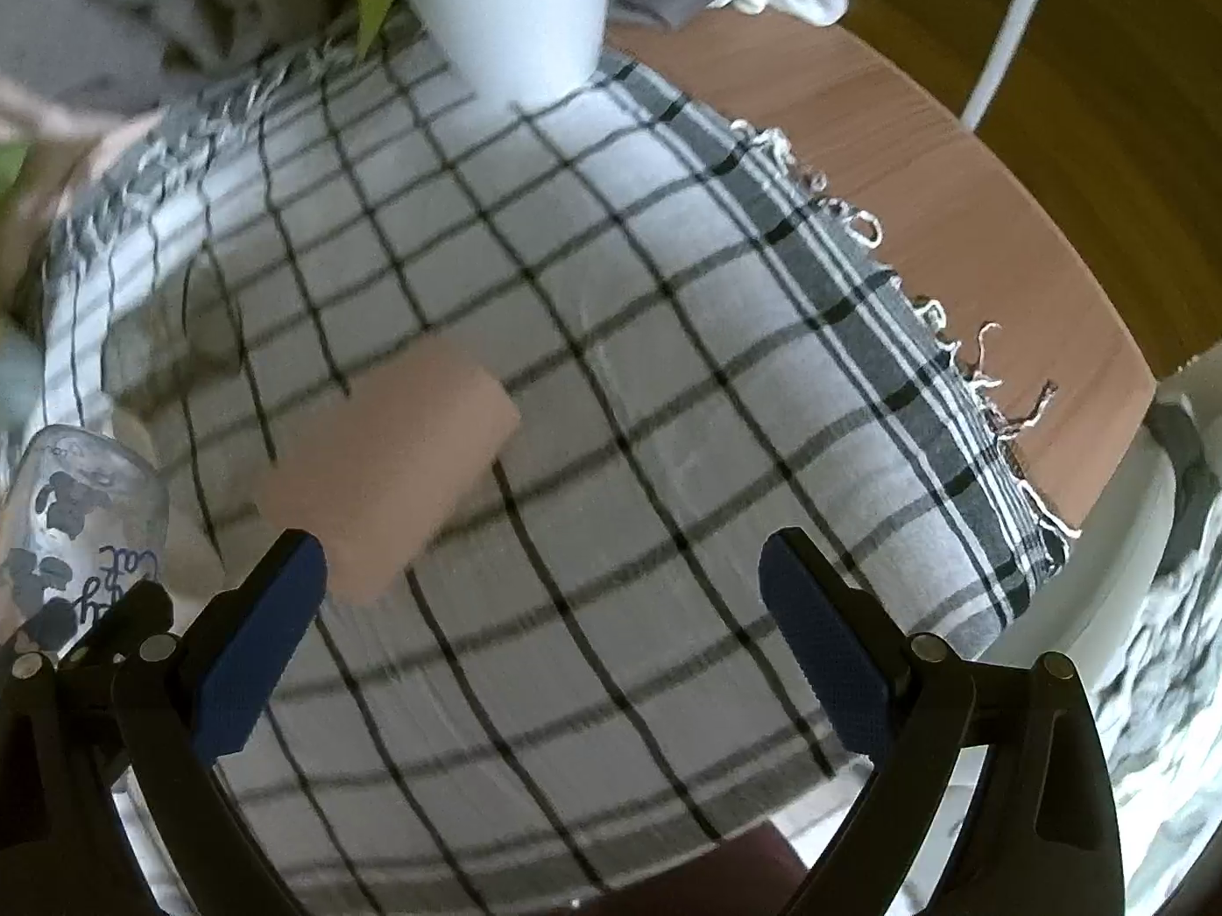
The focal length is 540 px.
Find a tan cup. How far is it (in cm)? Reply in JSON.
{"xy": [384, 463], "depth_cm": 20.1}
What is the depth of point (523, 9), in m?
0.267
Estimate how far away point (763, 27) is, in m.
0.356
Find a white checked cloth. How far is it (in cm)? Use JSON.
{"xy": [575, 700], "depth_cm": 21.1}
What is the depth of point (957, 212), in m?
0.267
